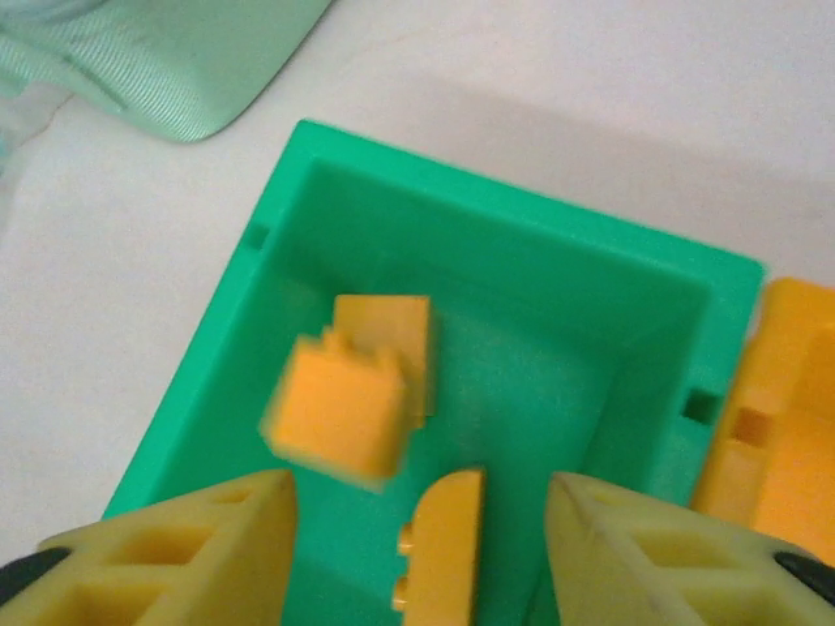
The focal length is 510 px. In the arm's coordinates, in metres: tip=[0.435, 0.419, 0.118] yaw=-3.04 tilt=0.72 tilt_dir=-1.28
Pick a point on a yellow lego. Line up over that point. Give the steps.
Yellow lego: at (439, 541)
Spot straight below the gripper: (454, 474)
Error right in the picture: about -0.004 m
Error up in the picture: about -0.020 m
Picture right, in the arm's axes = (cos(yaw), sin(yaw)) = (cos(-3.04), sin(-3.04)) = (-0.995, -0.101)
Picture up, in the arm's axes = (-sin(yaw), cos(yaw)) = (0.101, -0.995)
Move = error right * picture right + error up * picture up = -0.004 * (-0.995, -0.101) + (-0.020) * (0.101, -0.995) = (0.002, 0.020) m
New position = tip + move = (0.435, 0.419) + (0.002, 0.020) = (0.437, 0.439) m
Length of the move = sqrt(0.002^2 + 0.020^2) = 0.02010 m
Lined up to begin with (within 0.02 m)? 0.02010 >= 0.02, so no
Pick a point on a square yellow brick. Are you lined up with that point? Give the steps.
Square yellow brick: at (337, 417)
Spot straight below the gripper: (454, 474)
Error right in the picture: about -0.031 m
Error up in the picture: about 0.015 m
Picture right, in the arm's axes = (cos(yaw), sin(yaw)) = (cos(-3.04), sin(-3.04)) = (-0.995, -0.101)
Picture up, in the arm's axes = (-sin(yaw), cos(yaw)) = (0.101, -0.995)
Move = error right * picture right + error up * picture up = -0.031 * (-0.995, -0.101) + 0.015 * (0.101, -0.995) = (0.032, -0.012) m
New position = tip + move = (0.435, 0.419) + (0.032, -0.012) = (0.467, 0.407) m
Length of the move = sqrt(0.032^2 + (-0.012)^2) = 0.034 m
Lined up (within 0.02 m)? 0.034 >= 0.02, so no
